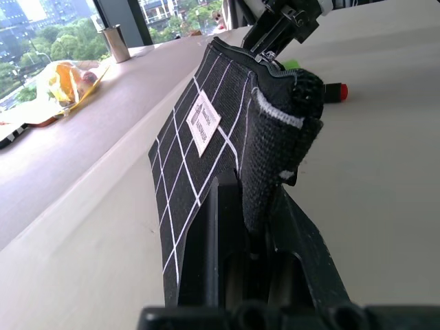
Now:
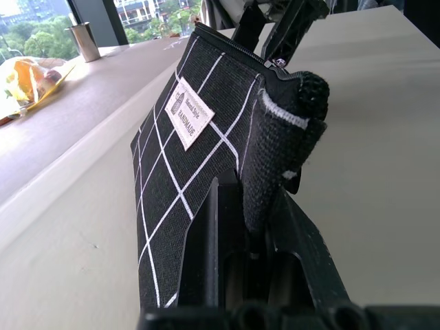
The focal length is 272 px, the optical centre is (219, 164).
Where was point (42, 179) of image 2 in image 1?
[95, 172]
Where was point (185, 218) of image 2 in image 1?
hidden
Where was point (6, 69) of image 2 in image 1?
[49, 72]
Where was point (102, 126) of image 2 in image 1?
[142, 123]
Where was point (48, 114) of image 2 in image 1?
[89, 113]
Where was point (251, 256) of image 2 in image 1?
on the gripper
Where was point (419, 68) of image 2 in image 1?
out of view
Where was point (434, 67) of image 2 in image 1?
out of view
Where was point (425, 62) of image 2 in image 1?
out of view
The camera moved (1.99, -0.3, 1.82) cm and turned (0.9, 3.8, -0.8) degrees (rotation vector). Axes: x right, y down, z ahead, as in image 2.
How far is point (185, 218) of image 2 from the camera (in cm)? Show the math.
In image 1: hidden, so can't triangulate
Depth ≈ 12.6 cm
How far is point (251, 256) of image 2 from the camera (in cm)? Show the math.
In image 1: it moves with the camera, so can't triangulate
Depth ≈ 6.4 cm
